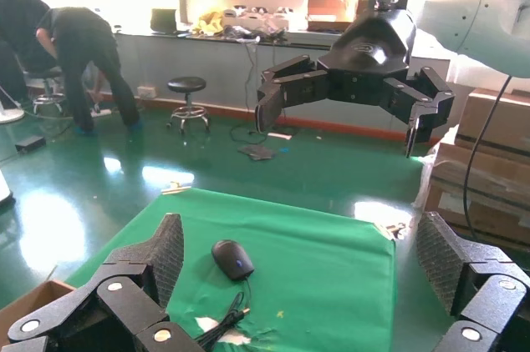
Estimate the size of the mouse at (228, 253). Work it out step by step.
Physical size: about 8.8 cm
Edges: (220, 241), (244, 277)
Apparent size = sqrt((244 - 220)^2 + (277 - 241)^2) = 43 px
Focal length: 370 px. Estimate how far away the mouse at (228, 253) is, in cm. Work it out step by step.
Distance from the camera = focal length * physical size / apparent size = 370 * 8.8 / 43 = 75.7 cm
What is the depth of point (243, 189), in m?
2.50
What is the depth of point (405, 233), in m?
2.13
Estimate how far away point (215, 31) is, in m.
3.34
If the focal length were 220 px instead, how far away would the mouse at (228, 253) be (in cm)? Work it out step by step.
Distance from the camera = focal length * physical size / apparent size = 220 * 8.8 / 43 = 45.0 cm
